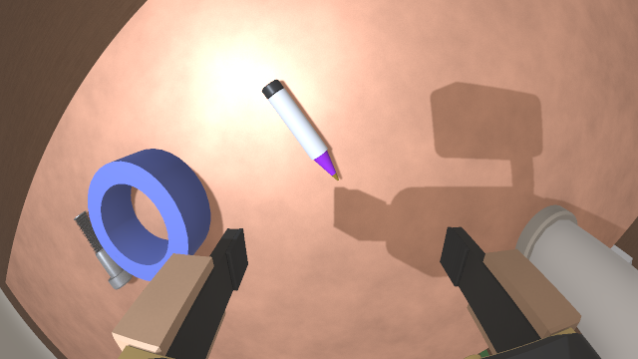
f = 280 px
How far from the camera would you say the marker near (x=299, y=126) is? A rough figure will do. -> About 20 cm.
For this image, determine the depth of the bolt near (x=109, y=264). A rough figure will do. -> About 24 cm.
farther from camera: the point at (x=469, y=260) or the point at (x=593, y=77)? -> The point at (x=593, y=77).
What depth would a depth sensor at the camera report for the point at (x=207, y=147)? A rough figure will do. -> About 22 cm.
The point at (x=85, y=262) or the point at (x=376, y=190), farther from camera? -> The point at (x=85, y=262).
